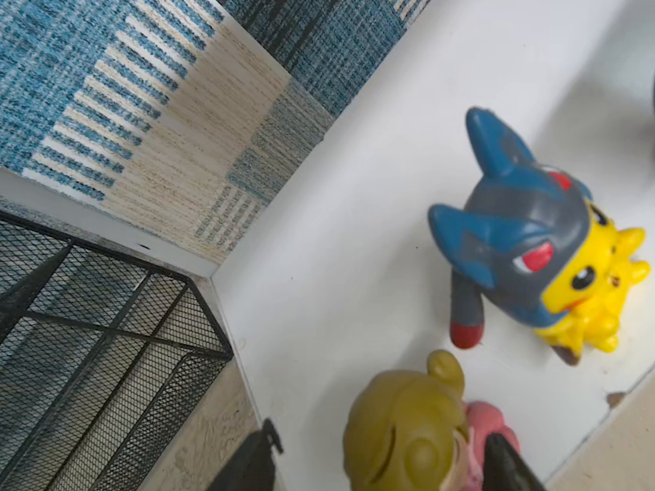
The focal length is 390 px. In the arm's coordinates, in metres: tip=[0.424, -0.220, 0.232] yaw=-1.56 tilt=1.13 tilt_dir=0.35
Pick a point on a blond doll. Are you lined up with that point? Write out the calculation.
Blond doll: at (404, 469)
Where the gripper would land if lowered straight down: (375, 457)
Gap right in the image ≈ 0.007 m
Gap up in the image ≈ -0.003 m
Image right, in the arm's axes = (cos(yaw), sin(yaw)) = (cos(-1.56), sin(-1.56)) = (0.011, -1.000)
Image up, in the arm's axes = (-sin(yaw), cos(yaw)) = (1.000, 0.011)
Move = gap right × image right + gap up × image up = 0.007 × (0.011, -1.000) + (-0.003) × (1.000, 0.011) = (-0.003, -0.007) m
Target = tip + move = (0.424, -0.220) + (-0.003, -0.007) = (0.421, -0.227) m
Length of the move = √((-0.003)² + (-0.007)²) = 0.008 m
Lined up (within 0.02 m)? 0.008 < 0.02, so yes
